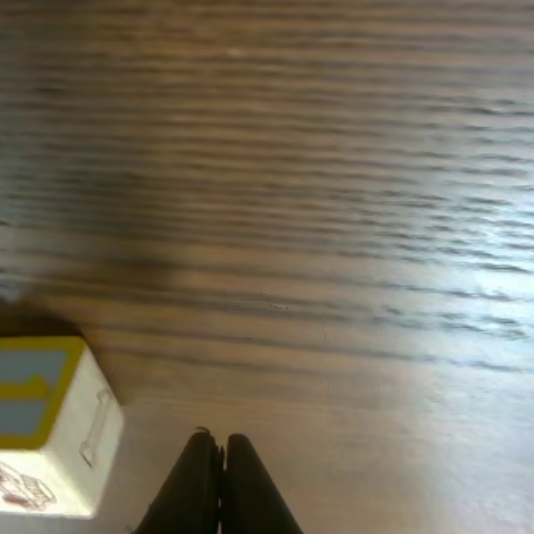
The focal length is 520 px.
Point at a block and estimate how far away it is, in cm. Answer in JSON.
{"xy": [26, 425], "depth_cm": 10.7}
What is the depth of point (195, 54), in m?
0.08
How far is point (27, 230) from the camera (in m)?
0.10
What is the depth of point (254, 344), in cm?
11.8
